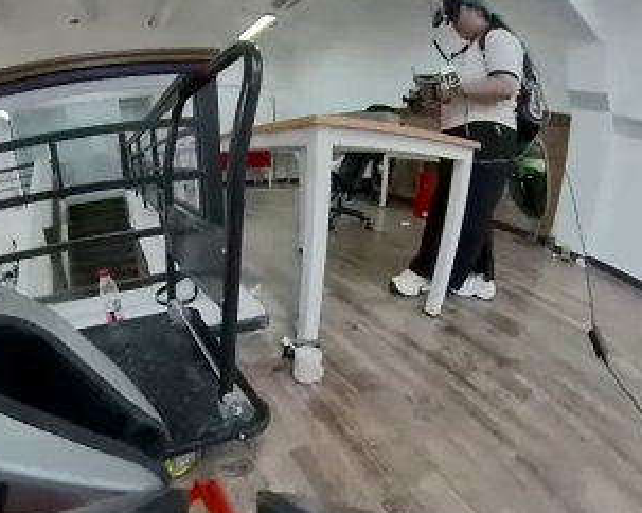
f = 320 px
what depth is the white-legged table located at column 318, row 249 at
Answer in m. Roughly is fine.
1.02
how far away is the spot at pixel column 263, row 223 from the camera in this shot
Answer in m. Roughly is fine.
3.31
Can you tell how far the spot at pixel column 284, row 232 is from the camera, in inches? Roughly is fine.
116
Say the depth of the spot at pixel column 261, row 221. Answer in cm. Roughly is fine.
337
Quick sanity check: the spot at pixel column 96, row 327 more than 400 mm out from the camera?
Yes
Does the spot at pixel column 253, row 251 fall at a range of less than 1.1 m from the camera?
No
